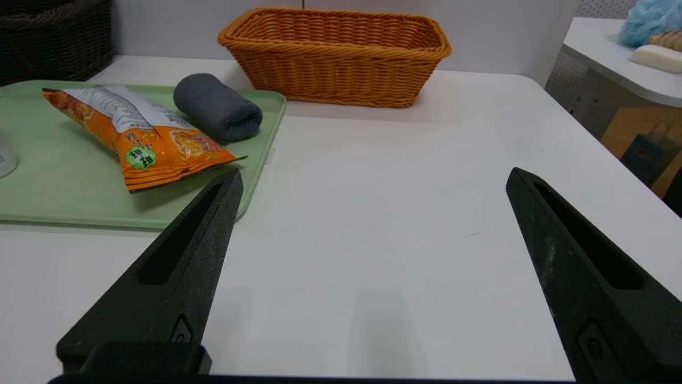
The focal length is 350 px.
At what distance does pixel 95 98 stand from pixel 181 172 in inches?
5.18

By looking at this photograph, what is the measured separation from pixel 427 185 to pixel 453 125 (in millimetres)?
144

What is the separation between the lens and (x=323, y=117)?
0.456 meters

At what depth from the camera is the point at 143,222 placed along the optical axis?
0.284 meters

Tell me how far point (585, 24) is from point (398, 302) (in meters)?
1.093

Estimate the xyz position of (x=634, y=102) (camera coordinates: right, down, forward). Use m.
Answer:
(0.660, -0.209, 0.777)

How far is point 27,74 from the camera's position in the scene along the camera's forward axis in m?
0.483

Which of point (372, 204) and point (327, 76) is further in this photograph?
point (327, 76)

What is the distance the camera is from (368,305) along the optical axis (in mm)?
241

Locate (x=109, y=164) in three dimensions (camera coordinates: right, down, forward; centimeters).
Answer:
(-24.0, -3.0, 35.1)

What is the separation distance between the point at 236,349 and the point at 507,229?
0.239 meters

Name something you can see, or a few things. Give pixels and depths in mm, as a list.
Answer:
- snack packet (144, 141): 296 mm
- green tray (64, 202): 303 mm

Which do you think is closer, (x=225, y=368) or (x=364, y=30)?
(x=225, y=368)

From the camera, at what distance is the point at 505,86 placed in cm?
56.7

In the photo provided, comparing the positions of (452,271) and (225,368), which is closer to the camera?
(225,368)

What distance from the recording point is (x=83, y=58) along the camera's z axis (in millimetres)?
510

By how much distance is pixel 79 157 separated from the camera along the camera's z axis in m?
0.357

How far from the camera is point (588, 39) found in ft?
2.724
